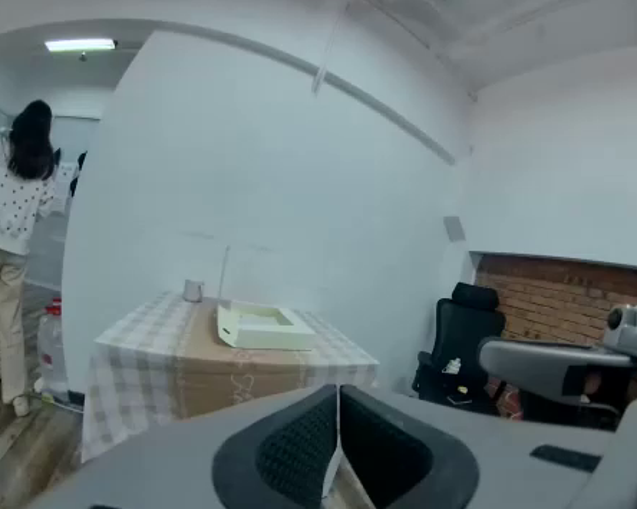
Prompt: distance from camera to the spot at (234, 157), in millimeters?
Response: Approximately 985 millimeters.

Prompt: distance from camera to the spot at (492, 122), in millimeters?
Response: Approximately 1411 millimeters.

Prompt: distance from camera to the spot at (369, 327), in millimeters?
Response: Approximately 1295 millimeters.

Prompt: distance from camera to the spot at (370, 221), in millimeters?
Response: Approximately 1269 millimeters.

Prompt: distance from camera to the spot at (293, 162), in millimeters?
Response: Approximately 1091 millimeters.

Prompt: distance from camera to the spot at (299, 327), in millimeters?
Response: Approximately 678 millimeters.

